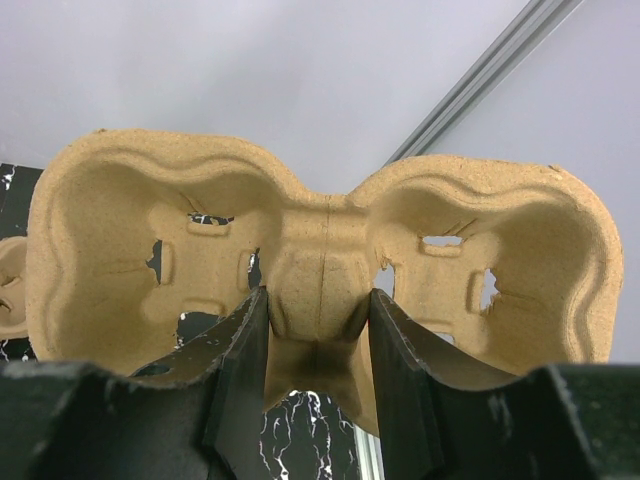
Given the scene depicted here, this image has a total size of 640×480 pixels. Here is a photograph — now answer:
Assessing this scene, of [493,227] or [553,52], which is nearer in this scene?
[493,227]

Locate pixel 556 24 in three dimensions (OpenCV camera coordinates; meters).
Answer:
(0.262, -0.248, 0.437)

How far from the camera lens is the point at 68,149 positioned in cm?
13.5

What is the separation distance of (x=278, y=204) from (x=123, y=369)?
95 mm

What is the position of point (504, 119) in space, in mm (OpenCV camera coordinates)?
(227, -157, 489)

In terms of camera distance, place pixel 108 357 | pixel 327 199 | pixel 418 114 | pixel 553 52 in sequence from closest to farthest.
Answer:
1. pixel 327 199
2. pixel 108 357
3. pixel 553 52
4. pixel 418 114

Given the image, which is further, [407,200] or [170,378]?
[407,200]

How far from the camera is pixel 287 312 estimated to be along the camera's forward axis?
0.452 ft

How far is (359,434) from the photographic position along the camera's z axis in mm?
611

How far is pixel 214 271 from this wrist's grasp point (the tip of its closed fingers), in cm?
5.4

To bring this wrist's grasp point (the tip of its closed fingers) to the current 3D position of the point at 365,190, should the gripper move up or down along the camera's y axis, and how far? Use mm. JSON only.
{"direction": "up", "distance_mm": 38}

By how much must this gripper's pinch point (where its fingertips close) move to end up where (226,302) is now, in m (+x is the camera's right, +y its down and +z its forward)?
(-0.042, 0.007, 0.027)

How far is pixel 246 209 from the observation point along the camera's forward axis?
164 mm

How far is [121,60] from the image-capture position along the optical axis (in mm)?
451

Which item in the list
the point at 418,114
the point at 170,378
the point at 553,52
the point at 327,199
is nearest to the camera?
the point at 170,378

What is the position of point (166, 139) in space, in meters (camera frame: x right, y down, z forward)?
(-0.055, -0.036, 0.135)

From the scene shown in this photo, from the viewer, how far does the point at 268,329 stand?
0.413 feet

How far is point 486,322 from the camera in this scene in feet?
0.56

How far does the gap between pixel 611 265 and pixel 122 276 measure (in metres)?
0.19

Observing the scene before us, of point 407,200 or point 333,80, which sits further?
point 333,80

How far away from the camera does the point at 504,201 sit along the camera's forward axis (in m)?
0.14

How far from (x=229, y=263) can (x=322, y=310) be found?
2.28 inches

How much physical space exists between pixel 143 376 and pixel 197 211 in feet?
0.35

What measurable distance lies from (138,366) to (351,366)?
9.1 centimetres

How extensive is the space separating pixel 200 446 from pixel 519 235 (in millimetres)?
139

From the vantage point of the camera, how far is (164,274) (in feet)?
0.57

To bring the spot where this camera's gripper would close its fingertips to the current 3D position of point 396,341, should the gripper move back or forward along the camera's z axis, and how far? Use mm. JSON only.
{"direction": "back", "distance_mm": 58}
